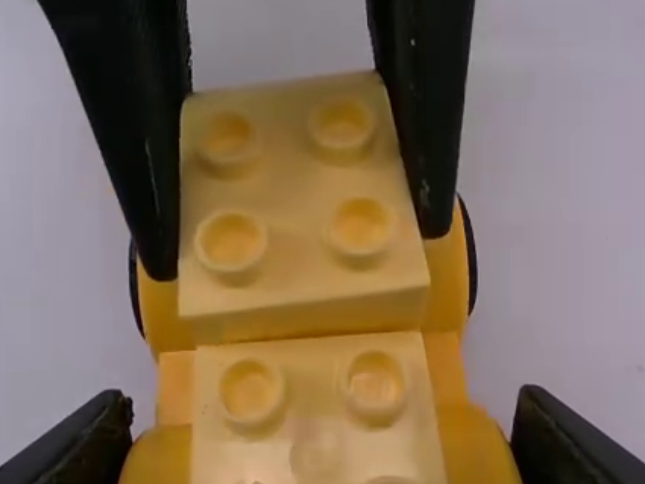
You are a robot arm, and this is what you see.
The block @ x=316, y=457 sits 1 inch from the gripper's fingertips.
